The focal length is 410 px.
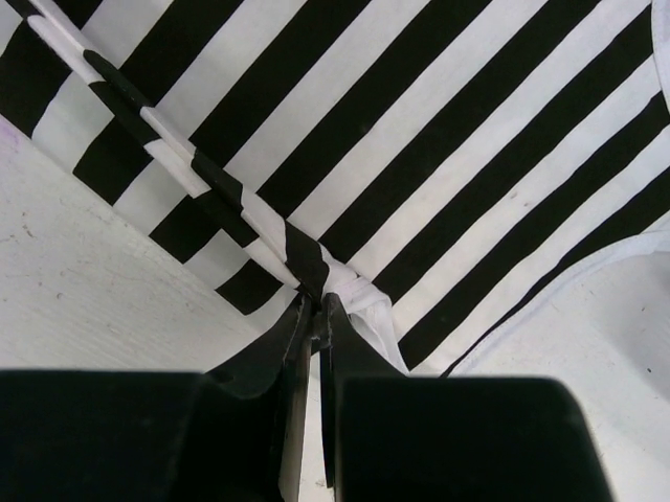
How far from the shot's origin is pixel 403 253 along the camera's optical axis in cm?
21.9

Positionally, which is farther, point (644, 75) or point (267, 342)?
point (644, 75)

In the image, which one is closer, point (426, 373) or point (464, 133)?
point (464, 133)

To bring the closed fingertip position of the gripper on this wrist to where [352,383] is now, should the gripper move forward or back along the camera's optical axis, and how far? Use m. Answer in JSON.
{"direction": "back", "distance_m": 0.116}

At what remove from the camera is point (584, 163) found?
219 millimetres

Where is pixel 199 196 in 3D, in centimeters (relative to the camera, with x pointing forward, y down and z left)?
(18.2, -2.7, 6.0)

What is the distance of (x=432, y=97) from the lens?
0.19m

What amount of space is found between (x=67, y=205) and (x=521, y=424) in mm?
207

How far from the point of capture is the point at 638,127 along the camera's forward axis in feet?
0.71

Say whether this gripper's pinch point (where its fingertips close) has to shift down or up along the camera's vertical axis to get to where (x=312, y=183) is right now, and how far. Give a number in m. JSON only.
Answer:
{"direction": "up", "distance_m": 0.052}

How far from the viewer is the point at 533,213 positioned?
0.22m

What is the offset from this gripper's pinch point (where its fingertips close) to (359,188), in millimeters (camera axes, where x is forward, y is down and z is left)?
(53, -50, -18)

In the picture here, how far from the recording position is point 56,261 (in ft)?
0.62

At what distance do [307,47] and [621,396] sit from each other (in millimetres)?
302

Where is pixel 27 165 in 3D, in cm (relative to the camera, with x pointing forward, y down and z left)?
(17.5, -4.0, 13.3)

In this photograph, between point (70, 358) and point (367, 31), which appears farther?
point (70, 358)

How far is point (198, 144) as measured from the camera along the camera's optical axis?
184 millimetres

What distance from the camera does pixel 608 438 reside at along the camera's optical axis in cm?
29.4

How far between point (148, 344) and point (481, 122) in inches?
8.01

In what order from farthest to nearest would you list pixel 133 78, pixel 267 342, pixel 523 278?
pixel 523 278 > pixel 133 78 > pixel 267 342

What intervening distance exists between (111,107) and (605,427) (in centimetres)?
36.1

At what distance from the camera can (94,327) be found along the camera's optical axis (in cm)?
20.4

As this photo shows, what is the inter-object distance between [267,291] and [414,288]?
0.08 meters

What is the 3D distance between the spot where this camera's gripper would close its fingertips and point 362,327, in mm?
75

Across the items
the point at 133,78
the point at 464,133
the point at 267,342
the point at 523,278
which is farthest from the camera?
the point at 523,278

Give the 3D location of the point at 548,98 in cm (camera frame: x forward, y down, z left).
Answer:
(20.3, -7.9, -10.7)

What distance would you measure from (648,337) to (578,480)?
0.31 m
